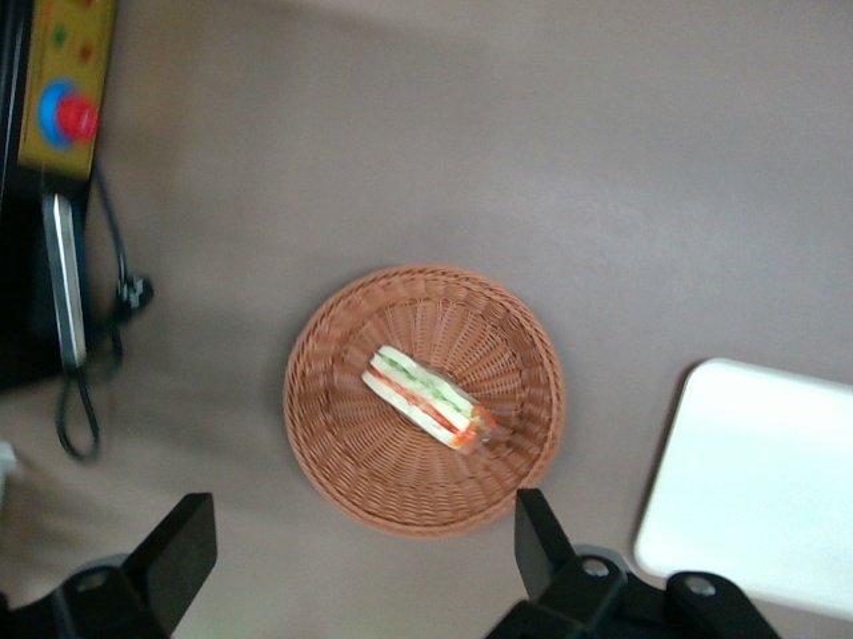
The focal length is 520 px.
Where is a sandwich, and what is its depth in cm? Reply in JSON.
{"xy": [427, 397], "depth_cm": 49.7}
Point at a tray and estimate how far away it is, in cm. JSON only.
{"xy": [760, 494], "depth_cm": 60.8}
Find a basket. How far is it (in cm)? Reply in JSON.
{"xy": [333, 453], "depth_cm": 57.6}
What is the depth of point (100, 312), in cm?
58.3
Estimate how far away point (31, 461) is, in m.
0.61
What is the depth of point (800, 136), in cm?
55.9
